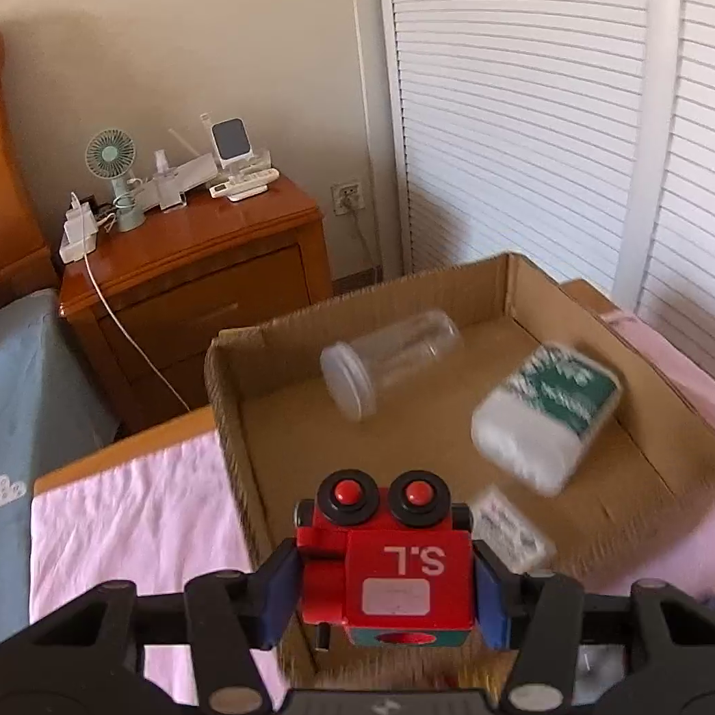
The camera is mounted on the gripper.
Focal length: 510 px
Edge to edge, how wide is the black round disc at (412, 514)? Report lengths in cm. 1.8 centimeters
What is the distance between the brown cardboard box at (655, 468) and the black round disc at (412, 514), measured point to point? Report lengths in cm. 23.3 centimeters
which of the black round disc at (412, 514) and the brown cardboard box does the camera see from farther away the brown cardboard box
